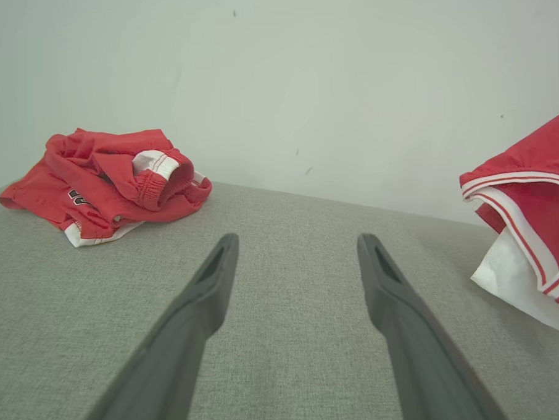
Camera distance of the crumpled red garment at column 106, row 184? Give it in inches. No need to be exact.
The crumpled red garment at column 106, row 184 sits about 11 inches away.
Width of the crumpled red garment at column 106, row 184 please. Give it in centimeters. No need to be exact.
11 centimeters or so.
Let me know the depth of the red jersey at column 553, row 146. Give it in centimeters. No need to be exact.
29 centimeters.
